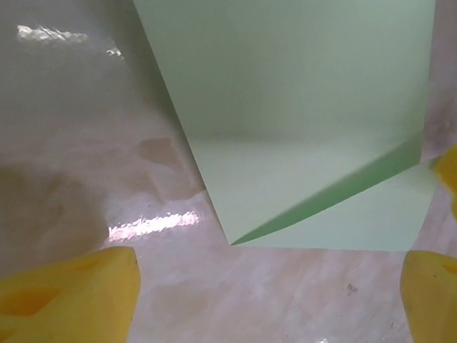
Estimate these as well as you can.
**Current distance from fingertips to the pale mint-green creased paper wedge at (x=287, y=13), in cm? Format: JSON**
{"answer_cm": 7.6}

